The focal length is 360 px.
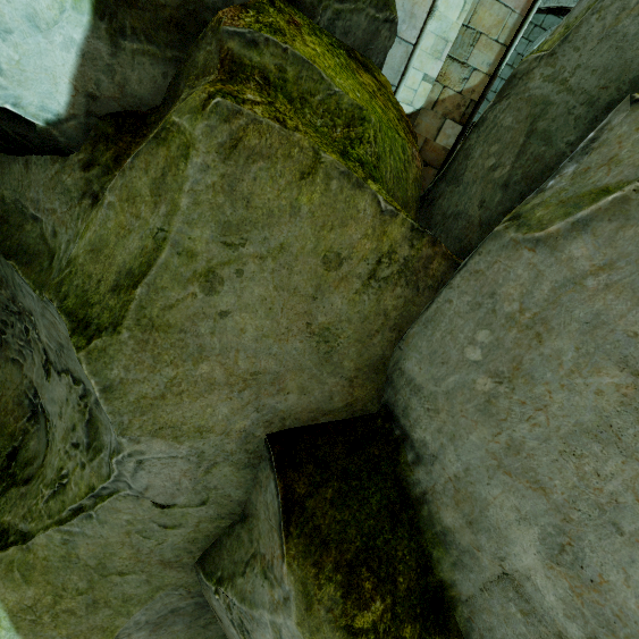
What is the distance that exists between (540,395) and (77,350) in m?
2.15

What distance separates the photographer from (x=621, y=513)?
127 cm

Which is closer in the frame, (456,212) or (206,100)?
(206,100)

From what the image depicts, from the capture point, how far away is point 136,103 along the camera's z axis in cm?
224

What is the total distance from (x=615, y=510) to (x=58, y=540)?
3216 millimetres

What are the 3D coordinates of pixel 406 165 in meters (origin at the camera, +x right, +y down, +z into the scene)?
(0.64, -1.11, 2.63)

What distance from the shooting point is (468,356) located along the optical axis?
67.2 inches

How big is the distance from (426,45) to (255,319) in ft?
20.4

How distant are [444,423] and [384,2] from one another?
322cm

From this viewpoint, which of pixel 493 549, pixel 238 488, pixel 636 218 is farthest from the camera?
pixel 238 488

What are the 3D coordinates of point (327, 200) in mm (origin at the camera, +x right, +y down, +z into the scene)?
(45, -610, 1884)

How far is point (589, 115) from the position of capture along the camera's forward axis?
2006 millimetres

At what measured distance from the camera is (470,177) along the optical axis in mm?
2708

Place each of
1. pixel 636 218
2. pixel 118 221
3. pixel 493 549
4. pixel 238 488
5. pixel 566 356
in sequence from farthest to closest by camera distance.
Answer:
pixel 238 488 → pixel 118 221 → pixel 493 549 → pixel 566 356 → pixel 636 218

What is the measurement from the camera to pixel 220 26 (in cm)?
201

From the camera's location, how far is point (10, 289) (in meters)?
2.70

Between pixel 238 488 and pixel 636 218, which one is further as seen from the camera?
pixel 238 488

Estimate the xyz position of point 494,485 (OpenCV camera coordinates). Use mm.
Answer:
(820, 777, 1641)

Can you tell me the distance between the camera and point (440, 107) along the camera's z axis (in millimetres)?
6574

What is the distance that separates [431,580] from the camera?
1865mm

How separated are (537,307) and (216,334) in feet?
5.01

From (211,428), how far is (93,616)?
6.12 feet
